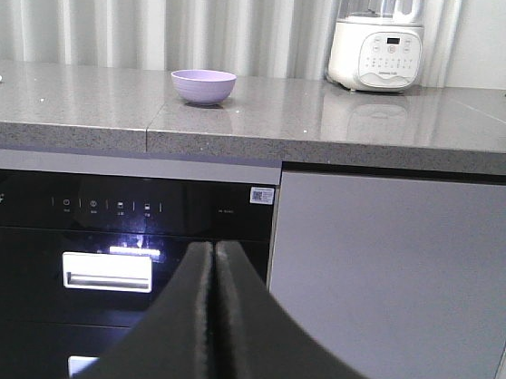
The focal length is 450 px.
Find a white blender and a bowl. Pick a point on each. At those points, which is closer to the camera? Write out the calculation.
White blender: at (375, 50), depth: about 108.9 cm
Bowl: at (200, 86), depth: about 87.7 cm
Compare the depths: 87.7 < 108.9
Closer: bowl
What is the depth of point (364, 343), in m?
0.88
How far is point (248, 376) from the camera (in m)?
0.06
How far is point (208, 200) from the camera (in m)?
0.80
